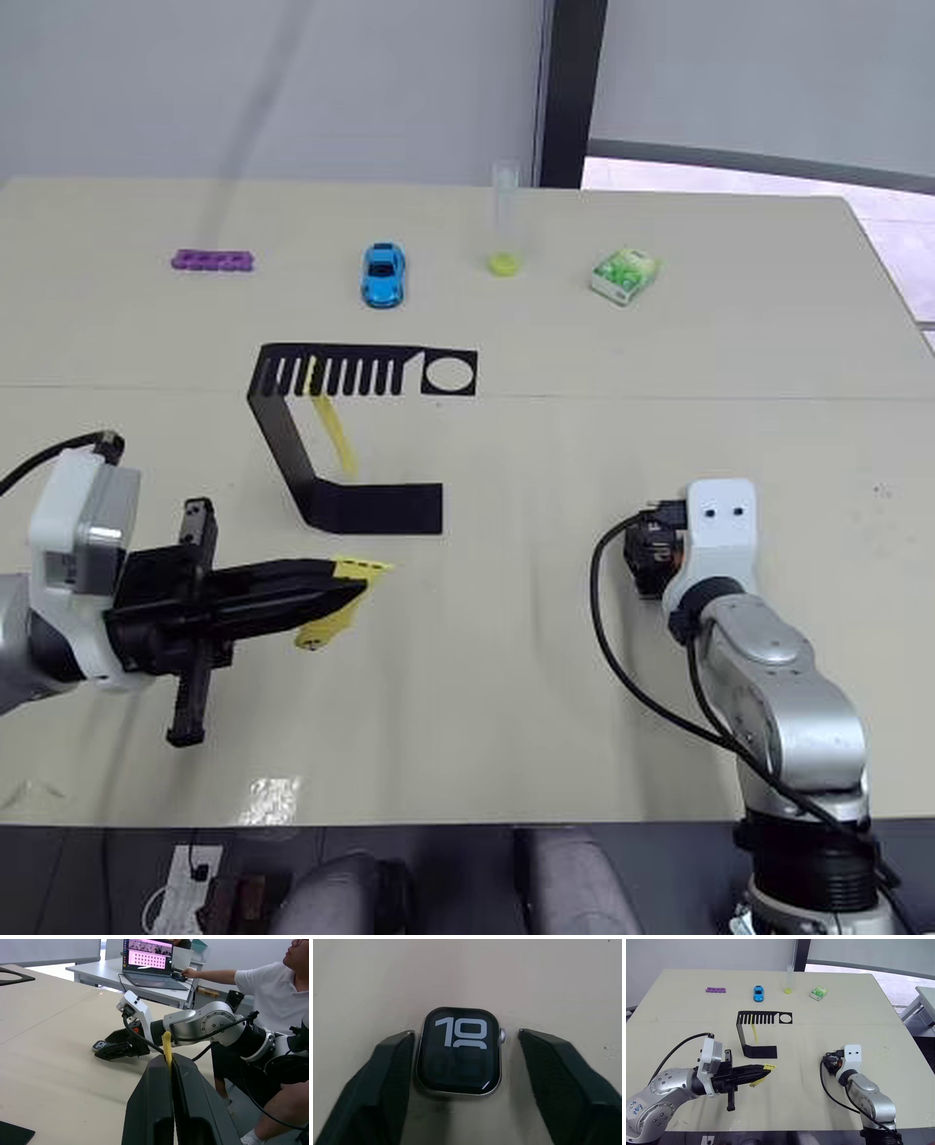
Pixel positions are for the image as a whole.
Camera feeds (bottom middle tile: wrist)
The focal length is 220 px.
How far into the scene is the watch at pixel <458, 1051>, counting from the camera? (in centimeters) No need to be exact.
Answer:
I'd estimate 9 cm.
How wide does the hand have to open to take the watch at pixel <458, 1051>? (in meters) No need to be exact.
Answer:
0.04 m or so.
